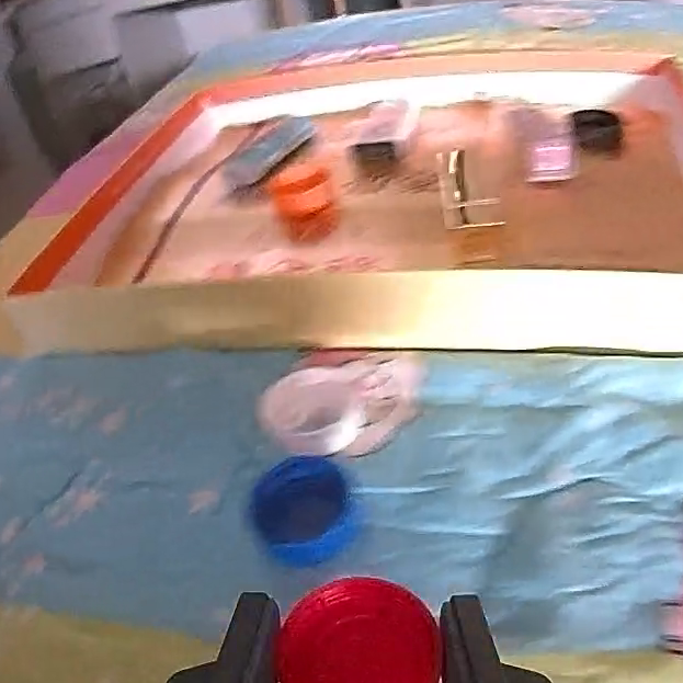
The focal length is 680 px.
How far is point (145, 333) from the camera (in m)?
0.26
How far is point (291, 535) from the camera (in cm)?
18.7
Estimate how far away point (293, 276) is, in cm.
21.8
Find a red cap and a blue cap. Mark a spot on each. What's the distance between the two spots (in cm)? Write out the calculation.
Red cap: at (362, 664), depth ≈ 12.0 cm
Blue cap: at (300, 507), depth ≈ 19.2 cm
Offset across the image ≈ 2.8 cm
Depth offset = 19.2 - 12.0 = 7.2 cm
Total distance = √(offset across the image² + depth offset²) = √(2.8² + 7.2²) = 7.7 cm
